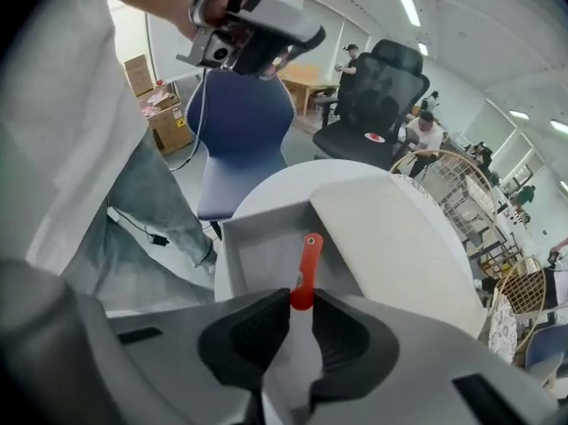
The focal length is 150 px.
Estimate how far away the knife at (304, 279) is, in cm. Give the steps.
Real span: about 6.1 cm
Endpoints: (300, 309), (312, 232)
Span in pixels = sqrt((312 - 300)^2 + (309 - 232)^2) = 78 px
Distance = focal length * real span / span in pixels = 150 * 6.1 / 78 = 11.7 cm
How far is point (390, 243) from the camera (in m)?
0.146
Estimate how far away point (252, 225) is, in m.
0.172
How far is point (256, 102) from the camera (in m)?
0.486
